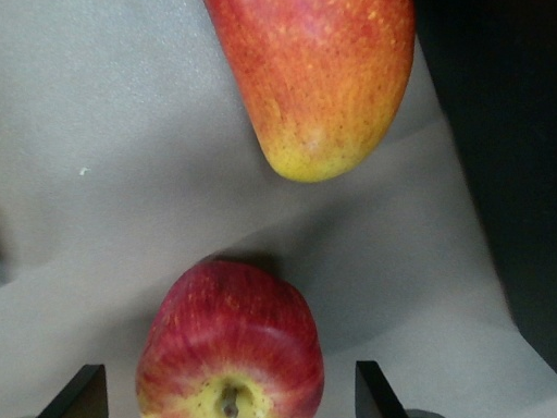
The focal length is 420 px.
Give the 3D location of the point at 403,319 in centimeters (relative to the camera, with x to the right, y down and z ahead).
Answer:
(6.0, 5.3, 20.5)

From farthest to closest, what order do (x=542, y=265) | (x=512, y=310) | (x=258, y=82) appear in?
(x=512, y=310) → (x=542, y=265) → (x=258, y=82)

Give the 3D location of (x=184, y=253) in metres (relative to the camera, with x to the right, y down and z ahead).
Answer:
(-0.042, 0.020, 0.185)

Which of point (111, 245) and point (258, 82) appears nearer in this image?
point (258, 82)

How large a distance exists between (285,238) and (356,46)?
0.093m

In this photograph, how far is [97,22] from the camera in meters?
0.157

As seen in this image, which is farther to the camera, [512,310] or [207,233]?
[512,310]

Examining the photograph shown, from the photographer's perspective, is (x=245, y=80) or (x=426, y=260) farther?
(x=426, y=260)

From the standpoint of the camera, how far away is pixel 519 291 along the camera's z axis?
18.7cm

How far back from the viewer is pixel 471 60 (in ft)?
0.443

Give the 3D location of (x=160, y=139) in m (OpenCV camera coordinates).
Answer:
(-0.049, -0.028, 0.171)

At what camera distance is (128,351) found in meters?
0.196

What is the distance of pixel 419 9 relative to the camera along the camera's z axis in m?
0.155

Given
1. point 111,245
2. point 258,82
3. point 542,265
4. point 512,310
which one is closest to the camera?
point 258,82

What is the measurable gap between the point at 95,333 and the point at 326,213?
4.74 inches

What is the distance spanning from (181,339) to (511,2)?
0.131 m

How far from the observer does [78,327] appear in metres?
0.190

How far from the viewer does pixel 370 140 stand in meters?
0.138

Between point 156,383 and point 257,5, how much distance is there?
119 mm

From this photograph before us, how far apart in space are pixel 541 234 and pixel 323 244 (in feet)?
0.272

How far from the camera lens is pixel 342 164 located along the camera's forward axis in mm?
141

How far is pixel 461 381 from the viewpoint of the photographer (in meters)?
0.219

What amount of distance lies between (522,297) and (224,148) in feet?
0.472
